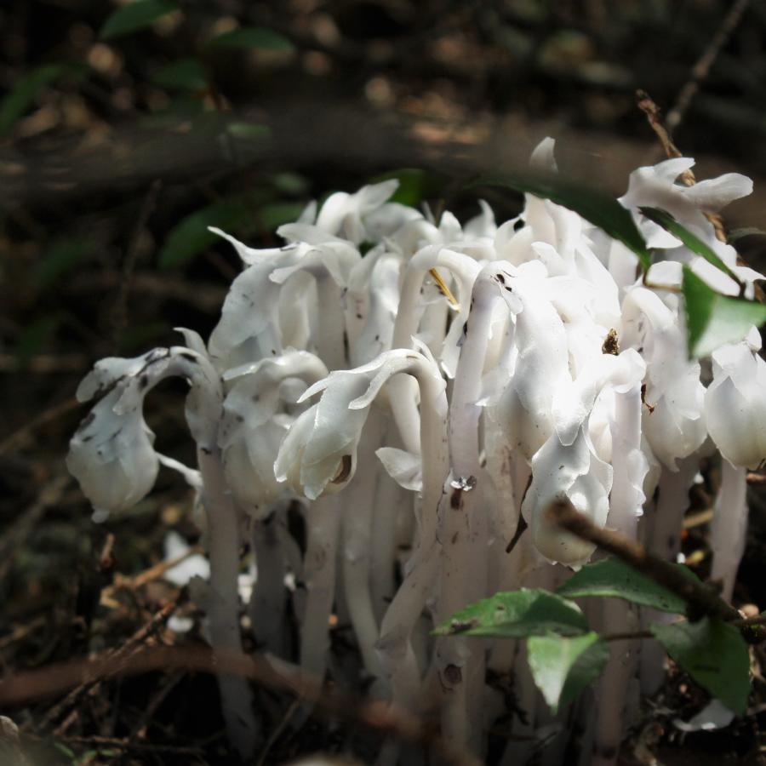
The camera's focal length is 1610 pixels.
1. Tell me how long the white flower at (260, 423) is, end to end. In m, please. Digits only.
0.034
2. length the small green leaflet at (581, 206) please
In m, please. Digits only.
0.037
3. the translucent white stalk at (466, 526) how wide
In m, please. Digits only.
0.010
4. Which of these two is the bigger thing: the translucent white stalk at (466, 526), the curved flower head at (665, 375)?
translucent white stalk
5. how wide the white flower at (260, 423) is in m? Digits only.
0.014
